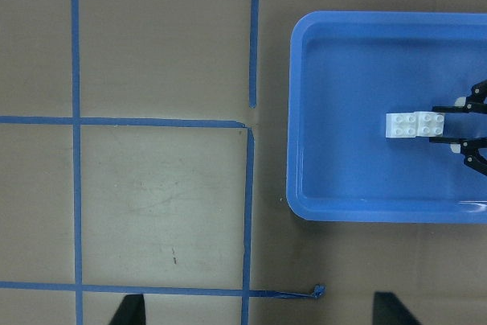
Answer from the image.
Homework: given the wrist camera view, must the robot's hand move up or down to point directly at the blue tray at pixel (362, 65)?

up

In this wrist-cam shot, is the blue tray right of the fingers?

yes

How much more must the gripper move forward for its fingers to be level with the blue tray?

14.0 inches

